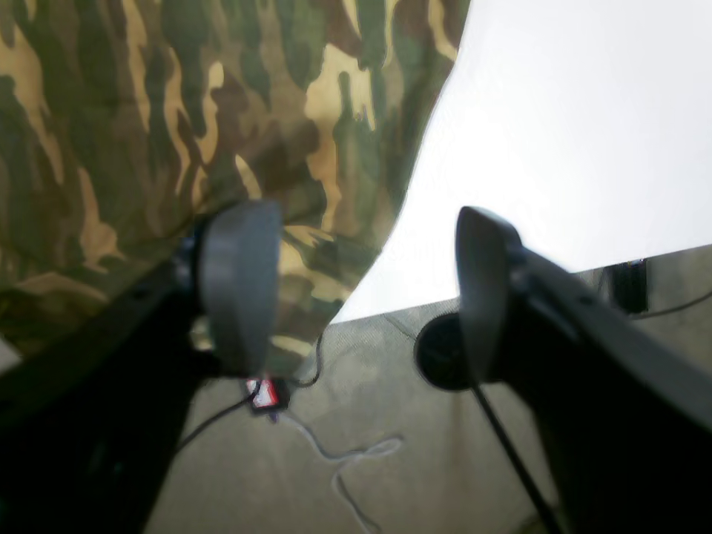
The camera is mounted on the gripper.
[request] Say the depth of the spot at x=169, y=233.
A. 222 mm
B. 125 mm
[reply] A
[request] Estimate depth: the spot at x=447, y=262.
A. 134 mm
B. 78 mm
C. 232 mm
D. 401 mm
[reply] C
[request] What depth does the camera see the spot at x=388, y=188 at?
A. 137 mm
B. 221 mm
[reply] B
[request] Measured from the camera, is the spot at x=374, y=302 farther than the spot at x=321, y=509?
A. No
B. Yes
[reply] A
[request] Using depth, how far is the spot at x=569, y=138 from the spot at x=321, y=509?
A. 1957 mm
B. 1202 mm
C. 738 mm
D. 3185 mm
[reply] B
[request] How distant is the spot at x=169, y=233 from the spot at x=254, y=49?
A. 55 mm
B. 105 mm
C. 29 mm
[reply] B
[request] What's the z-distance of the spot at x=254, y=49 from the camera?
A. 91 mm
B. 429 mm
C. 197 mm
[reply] C
